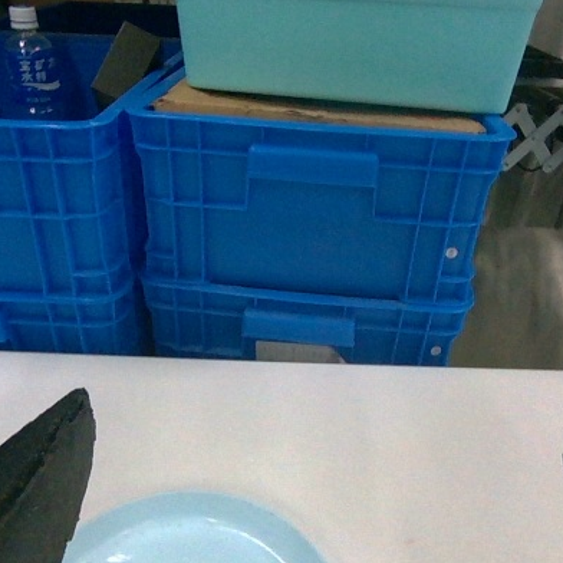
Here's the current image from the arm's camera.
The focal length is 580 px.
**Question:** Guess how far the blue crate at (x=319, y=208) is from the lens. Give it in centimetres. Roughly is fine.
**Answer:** 49cm

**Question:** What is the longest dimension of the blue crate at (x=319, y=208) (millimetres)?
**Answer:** 288mm

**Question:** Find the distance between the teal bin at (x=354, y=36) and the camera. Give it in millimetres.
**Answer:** 494mm

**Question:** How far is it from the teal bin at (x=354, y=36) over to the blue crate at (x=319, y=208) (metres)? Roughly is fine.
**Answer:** 0.15m

